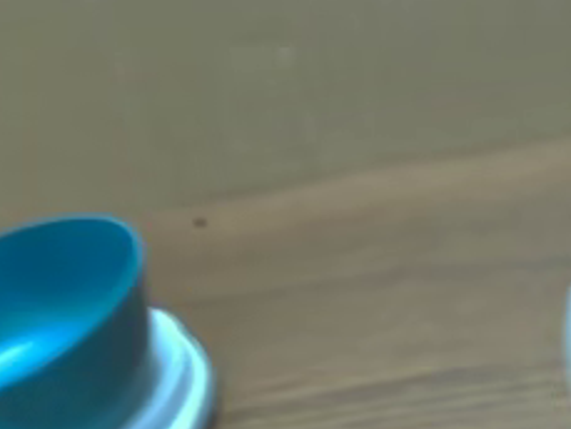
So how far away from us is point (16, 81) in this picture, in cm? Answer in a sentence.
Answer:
Point (16, 81) lies at roughly 67.8 cm from the camera.
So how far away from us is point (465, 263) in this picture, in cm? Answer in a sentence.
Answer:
Point (465, 263) lies at roughly 49.2 cm from the camera.
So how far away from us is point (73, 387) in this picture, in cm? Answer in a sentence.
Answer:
Point (73, 387) lies at roughly 34.0 cm from the camera.
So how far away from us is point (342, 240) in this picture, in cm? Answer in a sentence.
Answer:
Point (342, 240) lies at roughly 55.8 cm from the camera.
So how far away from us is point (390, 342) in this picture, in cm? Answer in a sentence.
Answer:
Point (390, 342) lies at roughly 44.5 cm from the camera.
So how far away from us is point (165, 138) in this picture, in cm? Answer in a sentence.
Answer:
Point (165, 138) lies at roughly 67.4 cm from the camera.
